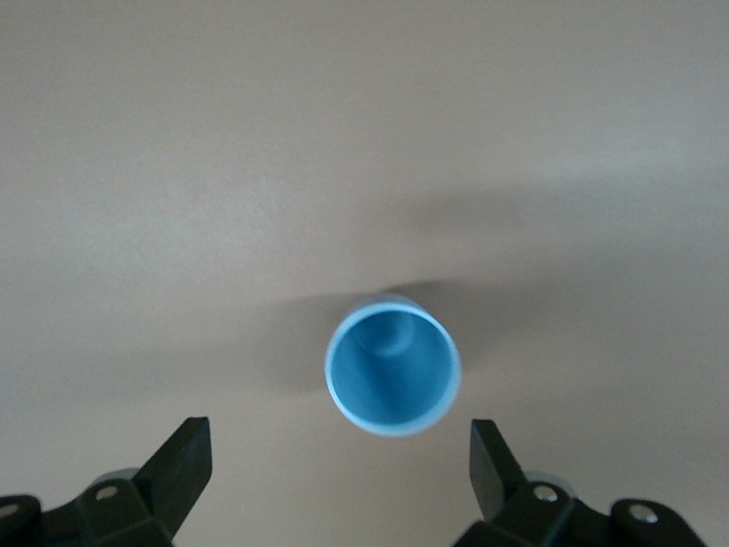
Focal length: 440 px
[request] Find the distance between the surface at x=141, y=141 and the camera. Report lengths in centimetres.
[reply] 33.0 cm.
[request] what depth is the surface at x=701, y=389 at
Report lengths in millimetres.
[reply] 366 mm.
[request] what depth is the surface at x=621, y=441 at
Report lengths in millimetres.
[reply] 371 mm.
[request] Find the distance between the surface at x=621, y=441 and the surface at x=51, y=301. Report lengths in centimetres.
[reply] 48.0 cm.
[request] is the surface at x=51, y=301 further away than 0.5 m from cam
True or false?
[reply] False.
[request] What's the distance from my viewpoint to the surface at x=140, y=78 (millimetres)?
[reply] 324 mm.
